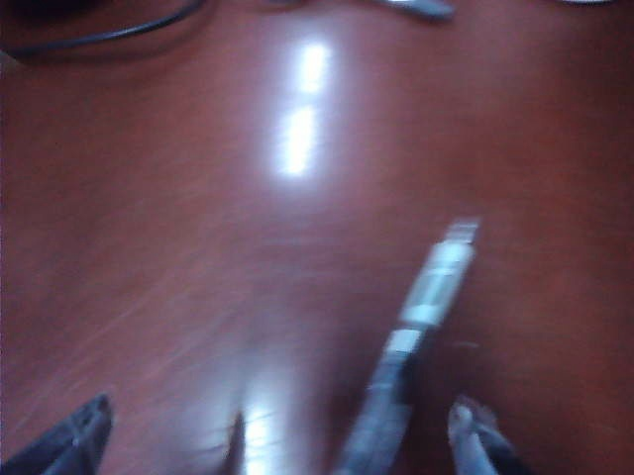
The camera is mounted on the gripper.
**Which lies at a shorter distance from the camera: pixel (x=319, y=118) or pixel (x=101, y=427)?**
I'd say pixel (x=101, y=427).

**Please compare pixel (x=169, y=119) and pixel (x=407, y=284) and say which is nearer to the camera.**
Looks like pixel (x=407, y=284).

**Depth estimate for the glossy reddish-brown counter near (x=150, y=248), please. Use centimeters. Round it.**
About 21 cm from the camera.

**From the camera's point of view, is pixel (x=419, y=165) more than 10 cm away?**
Yes

